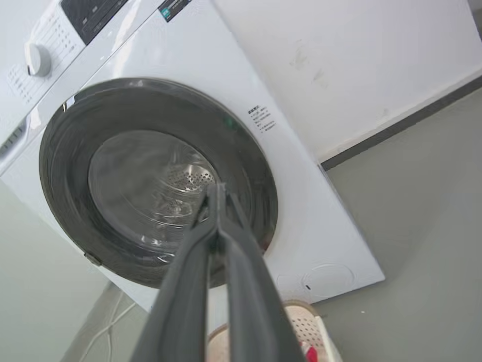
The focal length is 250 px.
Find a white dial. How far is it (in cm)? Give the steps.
Position in the image: (37, 57)
Endpoints: (37, 44), (37, 76)
Size in pixels = 76 - 44 = 32 px
Real size: about 5.1 cm
Depth = focal length * real size / size in pixels = 250 * 5.1 / 32 = 39.8 cm
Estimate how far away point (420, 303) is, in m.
0.496
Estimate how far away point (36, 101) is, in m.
0.467
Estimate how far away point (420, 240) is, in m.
0.595
